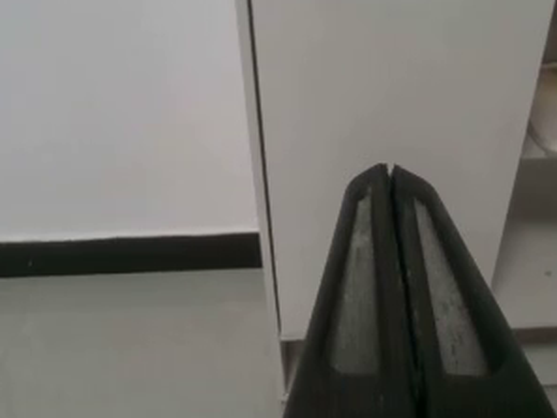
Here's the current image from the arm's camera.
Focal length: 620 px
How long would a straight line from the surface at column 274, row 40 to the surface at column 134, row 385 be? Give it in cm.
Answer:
44.3 centimeters
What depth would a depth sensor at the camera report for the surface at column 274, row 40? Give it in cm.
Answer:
37.7 centimeters
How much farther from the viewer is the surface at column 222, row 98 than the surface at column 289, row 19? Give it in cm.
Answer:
27.8 centimeters
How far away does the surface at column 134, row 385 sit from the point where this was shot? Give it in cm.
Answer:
67.7 centimeters
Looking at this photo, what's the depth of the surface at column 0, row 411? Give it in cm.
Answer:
67.0 centimeters
